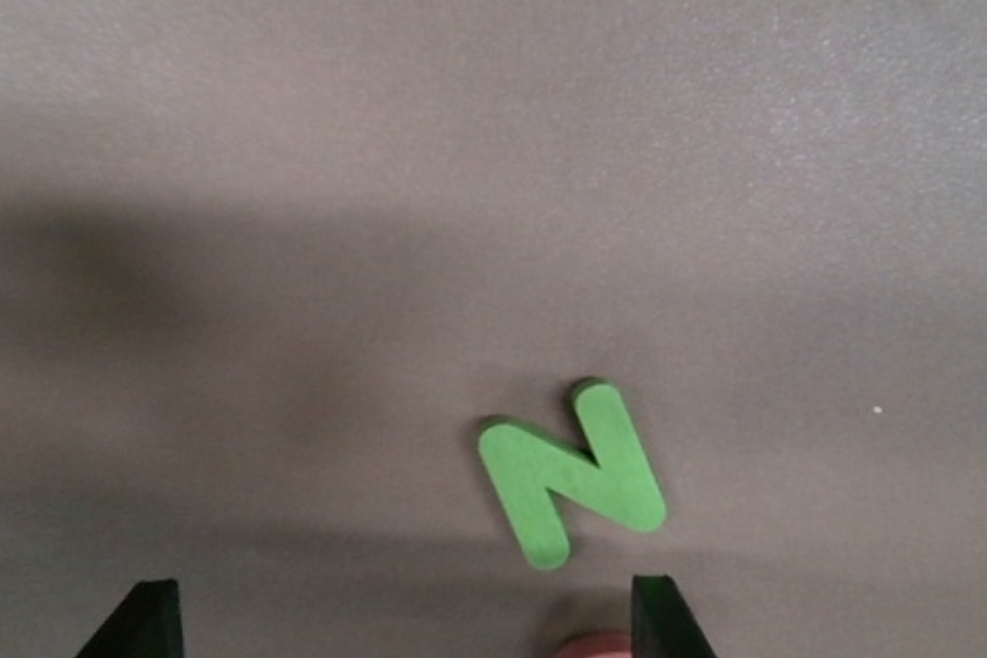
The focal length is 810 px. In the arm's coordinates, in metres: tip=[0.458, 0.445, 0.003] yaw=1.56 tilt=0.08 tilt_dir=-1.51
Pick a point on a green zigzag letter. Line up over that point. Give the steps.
Green zigzag letter: pixel (531, 466)
Where the gripper would land: (411, 576)
Error right in the image ≈ 0.025 m
Error up in the image ≈ 0.026 m
Image right, in the arm's axes = (cos(yaw), sin(yaw)) = (cos(1.56), sin(1.56)) = (0.011, 1.000)
Image up, in the arm's axes = (-sin(yaw), cos(yaw)) = (-1.000, 0.011)
Move = error right · image right + error up · image up = 0.025 · (0.011, 1.000) + 0.026 · (-1.000, 0.011) = (-0.026, 0.025) m
Target = tip + move = (0.458, 0.445) + (-0.026, 0.025) = (0.432, 0.470) m
Length of the move = √((-0.026)² + 0.025²) = 0.036 m
Lined up already (within 0.02 m)? 0.036 ≥ 0.02, so no
